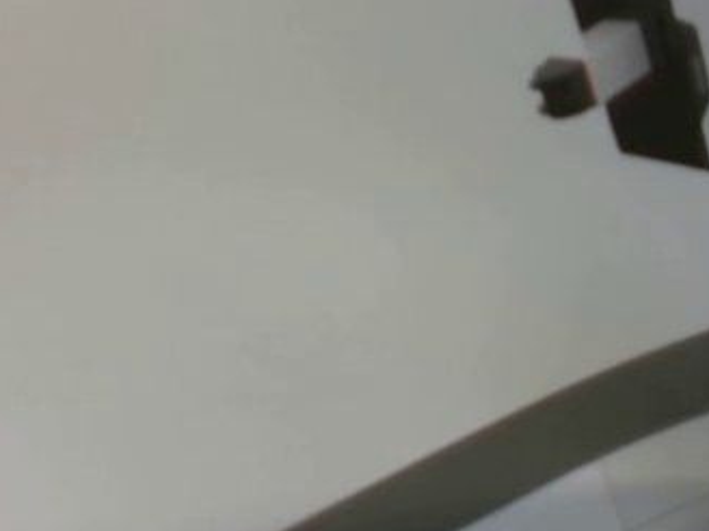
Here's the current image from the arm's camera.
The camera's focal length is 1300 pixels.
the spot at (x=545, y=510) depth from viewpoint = 11.1cm
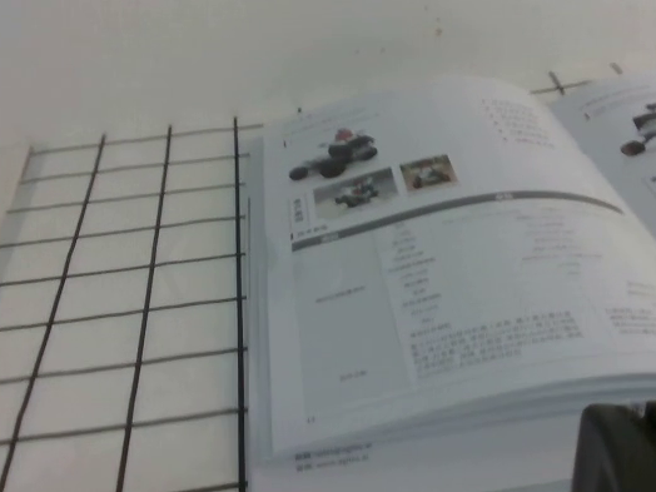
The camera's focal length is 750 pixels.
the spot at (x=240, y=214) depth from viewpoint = 42.3cm
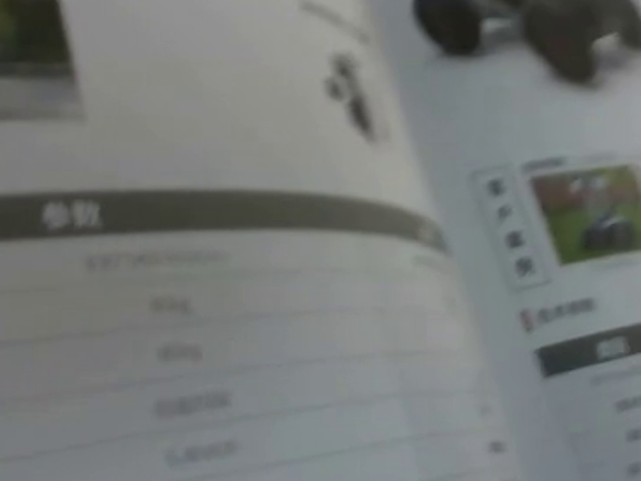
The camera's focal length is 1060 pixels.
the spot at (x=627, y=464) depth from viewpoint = 25.4cm
